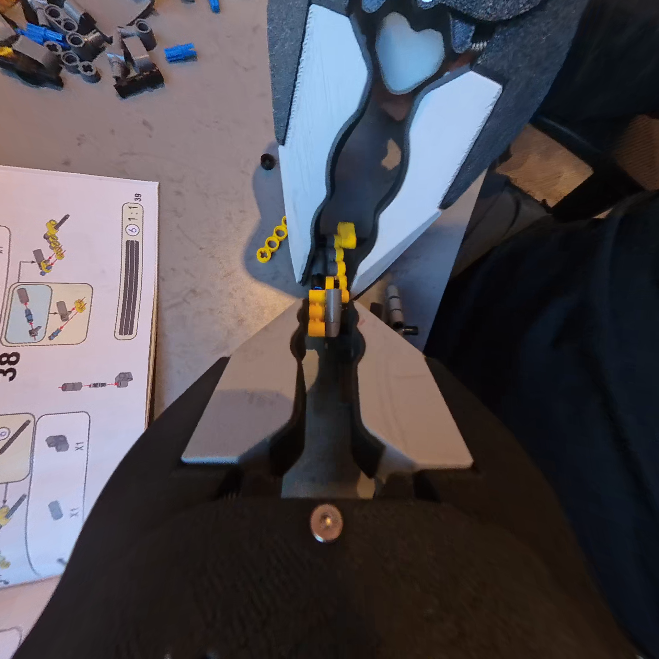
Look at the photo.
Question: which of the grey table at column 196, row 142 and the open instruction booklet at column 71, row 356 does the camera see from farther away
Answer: the grey table

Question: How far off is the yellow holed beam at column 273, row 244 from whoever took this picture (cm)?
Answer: about 15.5 cm

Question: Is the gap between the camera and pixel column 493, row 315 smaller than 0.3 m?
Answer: yes

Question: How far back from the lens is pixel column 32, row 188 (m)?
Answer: about 0.130 m

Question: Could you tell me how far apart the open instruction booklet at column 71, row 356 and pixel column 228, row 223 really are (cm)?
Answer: about 9.6 cm

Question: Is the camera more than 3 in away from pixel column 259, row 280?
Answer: yes

